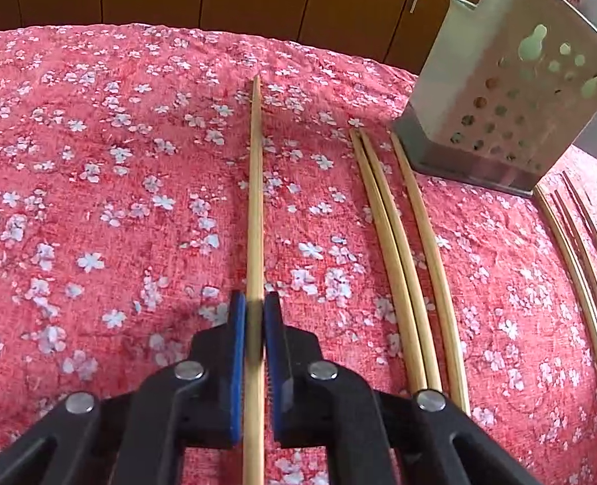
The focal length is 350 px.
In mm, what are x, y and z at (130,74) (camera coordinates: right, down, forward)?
(-114, -116, 202)

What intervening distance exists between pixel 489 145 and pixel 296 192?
0.14 metres

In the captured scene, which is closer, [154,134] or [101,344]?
[101,344]

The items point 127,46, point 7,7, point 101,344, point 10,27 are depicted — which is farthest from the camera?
point 10,27

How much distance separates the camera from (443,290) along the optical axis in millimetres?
158

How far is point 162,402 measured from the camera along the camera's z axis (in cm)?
6.1

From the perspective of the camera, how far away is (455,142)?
0.20 metres

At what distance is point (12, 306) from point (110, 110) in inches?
5.13

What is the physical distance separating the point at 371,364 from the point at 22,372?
132 mm

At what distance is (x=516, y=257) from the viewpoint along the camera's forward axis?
195 millimetres

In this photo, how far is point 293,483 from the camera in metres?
0.10

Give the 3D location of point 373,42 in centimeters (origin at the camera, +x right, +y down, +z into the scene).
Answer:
(32.7, -79.2, 122.7)

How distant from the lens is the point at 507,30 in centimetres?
13.1

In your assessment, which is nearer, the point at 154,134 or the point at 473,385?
the point at 473,385

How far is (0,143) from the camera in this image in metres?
0.14

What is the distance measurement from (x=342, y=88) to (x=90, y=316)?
0.766 feet

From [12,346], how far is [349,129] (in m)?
0.22

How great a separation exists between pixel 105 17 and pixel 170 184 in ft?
4.27

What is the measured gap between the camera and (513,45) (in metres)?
0.14

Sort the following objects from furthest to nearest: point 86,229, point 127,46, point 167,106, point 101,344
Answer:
point 127,46, point 167,106, point 86,229, point 101,344

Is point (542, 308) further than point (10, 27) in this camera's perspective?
No

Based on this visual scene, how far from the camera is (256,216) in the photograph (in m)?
0.15

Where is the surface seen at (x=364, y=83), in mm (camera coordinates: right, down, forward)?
(58, -129, 265)
